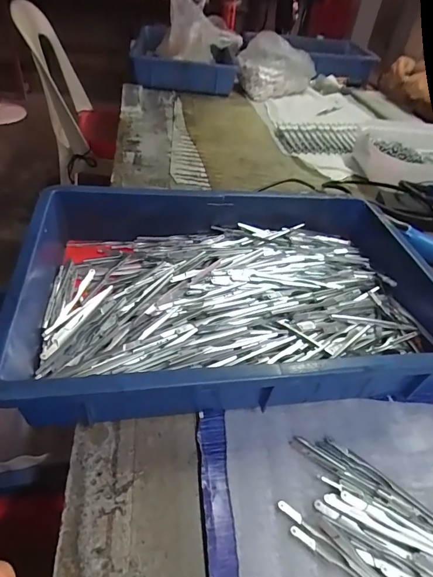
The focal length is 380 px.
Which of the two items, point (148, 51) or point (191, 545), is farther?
point (148, 51)

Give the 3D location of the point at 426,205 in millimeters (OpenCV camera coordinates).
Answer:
(345, -136, 617)

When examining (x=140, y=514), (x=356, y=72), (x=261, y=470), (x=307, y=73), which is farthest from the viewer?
(x=356, y=72)

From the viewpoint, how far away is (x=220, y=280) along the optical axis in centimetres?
42.7

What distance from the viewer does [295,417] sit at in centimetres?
34.7

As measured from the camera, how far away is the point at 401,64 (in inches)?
43.29

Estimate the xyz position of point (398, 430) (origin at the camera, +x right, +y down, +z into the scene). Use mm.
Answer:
(170, 132, 350)

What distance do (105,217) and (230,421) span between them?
29.4 centimetres

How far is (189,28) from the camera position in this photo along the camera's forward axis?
1.160 m

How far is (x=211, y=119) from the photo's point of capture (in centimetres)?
91.3

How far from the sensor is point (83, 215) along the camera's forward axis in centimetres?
46.8

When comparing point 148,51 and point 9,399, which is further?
point 148,51

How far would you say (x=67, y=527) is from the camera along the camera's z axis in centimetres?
26.6

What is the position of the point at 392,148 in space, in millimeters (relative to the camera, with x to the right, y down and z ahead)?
(343, -272, 734)

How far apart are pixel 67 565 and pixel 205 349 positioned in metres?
0.190

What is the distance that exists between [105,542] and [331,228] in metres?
0.458

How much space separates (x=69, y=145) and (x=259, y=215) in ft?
3.551

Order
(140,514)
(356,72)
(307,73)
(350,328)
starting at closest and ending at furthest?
(140,514) → (350,328) → (307,73) → (356,72)

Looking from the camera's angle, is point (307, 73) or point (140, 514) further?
point (307, 73)

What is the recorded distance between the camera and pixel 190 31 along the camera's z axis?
3.722 ft

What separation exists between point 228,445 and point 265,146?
69.0 centimetres

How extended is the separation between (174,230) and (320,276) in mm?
198

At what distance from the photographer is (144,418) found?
12.91 inches
